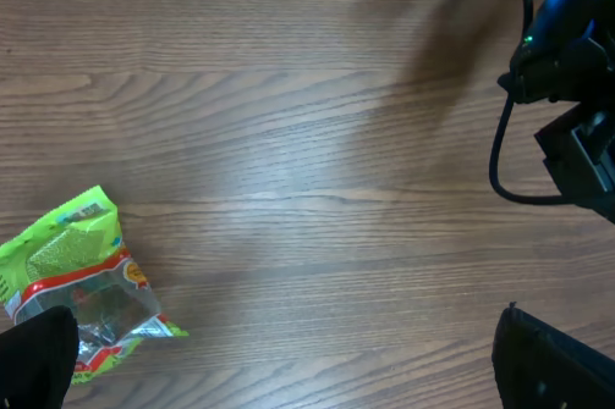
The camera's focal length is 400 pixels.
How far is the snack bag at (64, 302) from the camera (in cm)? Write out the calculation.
Physical span ≈ 12.8 cm
Endpoints: (24, 229), (102, 372)
Span in the image = √((102 − 24)² + (372 − 229)²) = 163 px
Distance from the camera = focal length × physical span ÷ span in the image = 400 × 12.8 ÷ 163 = 31.4 cm
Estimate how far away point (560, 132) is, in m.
0.24
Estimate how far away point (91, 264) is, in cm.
32.5
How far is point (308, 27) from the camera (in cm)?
40.0
